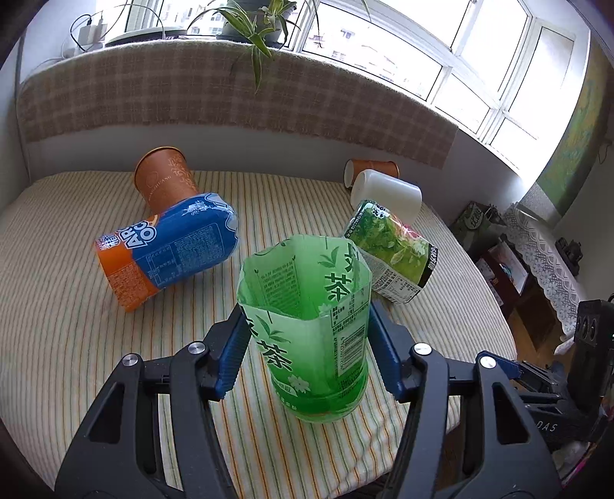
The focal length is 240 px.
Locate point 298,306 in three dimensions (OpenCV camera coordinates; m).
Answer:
(-0.005, 0.036, 0.134)

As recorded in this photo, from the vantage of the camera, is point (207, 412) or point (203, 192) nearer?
point (207, 412)

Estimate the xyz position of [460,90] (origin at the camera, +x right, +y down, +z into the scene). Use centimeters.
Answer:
(104.8, -105.1, 111.1)

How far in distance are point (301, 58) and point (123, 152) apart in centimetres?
32.0

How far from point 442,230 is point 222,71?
482mm

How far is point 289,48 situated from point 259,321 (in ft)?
3.733

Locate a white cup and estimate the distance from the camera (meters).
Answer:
(384, 192), 0.323 meters

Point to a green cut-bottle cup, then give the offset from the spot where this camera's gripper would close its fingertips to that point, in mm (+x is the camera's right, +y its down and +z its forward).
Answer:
[311,330], offset (2, -4, -51)

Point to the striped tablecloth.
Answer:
(58, 326)

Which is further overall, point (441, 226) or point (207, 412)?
point (441, 226)

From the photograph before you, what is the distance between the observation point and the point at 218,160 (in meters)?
0.360

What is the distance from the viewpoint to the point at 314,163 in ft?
1.379

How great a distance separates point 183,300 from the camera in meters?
0.185

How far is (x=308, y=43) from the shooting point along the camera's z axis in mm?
809

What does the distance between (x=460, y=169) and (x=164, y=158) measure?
0.679 metres

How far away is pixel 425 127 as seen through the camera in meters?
0.415

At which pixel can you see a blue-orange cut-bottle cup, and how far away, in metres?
[169,250], 0.155 metres

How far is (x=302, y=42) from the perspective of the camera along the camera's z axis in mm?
771

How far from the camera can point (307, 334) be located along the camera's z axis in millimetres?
81

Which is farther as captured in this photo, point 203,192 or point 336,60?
point 336,60

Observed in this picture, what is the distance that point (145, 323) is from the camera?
0.157m
